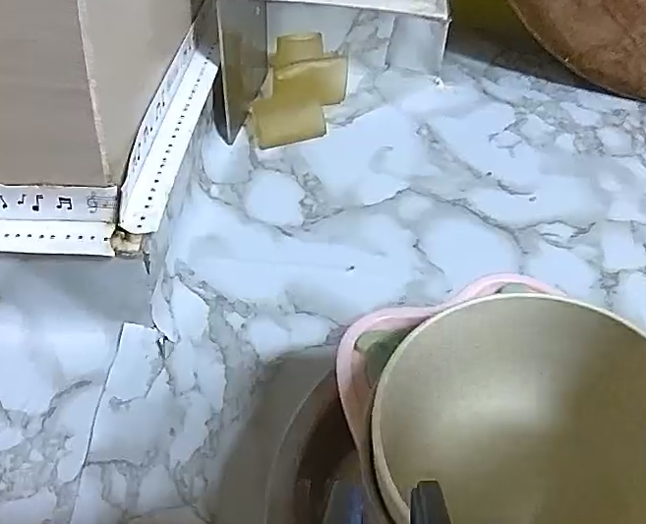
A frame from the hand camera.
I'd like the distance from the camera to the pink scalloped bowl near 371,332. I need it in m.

Around 0.265 meters.

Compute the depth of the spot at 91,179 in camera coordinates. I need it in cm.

Approximately 30.8 centimeters.

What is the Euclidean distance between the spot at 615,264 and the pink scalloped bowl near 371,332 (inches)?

I'd say 8.1 inches.

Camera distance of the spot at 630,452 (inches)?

9.0 inches from the camera.

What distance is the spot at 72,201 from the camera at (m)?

Its depth is about 0.316 meters.

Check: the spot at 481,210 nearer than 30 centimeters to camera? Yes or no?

no

